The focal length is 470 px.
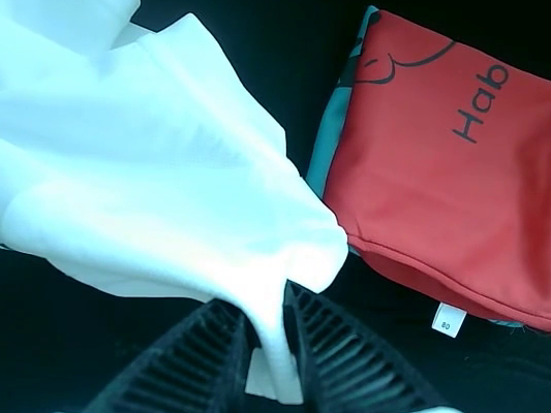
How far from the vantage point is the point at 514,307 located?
0.237 metres

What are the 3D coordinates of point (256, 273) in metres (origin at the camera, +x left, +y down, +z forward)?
(0.005, 0.020, 0.139)

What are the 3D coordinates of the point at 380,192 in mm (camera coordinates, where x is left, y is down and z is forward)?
(-53, -7, 234)

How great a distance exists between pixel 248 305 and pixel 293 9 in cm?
22.0

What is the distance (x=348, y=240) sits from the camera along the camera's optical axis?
222mm

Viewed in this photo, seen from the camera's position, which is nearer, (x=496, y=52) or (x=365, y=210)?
(x=365, y=210)

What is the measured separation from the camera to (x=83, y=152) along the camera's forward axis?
17.1cm

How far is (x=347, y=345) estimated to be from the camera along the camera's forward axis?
0.329 feet

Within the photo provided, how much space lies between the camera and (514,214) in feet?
0.839

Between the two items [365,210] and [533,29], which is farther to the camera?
[533,29]

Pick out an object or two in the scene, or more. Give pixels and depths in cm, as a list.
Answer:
- folded red cloth shirt (484, 165): 26.0 cm

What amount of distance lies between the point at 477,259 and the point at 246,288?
15.8 cm

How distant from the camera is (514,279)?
0.242 metres

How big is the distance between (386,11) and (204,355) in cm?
24.0

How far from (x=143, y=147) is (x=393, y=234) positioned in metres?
0.124

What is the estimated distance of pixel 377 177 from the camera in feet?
0.773

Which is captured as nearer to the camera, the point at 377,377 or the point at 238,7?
the point at 377,377

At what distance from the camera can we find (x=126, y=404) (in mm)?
82
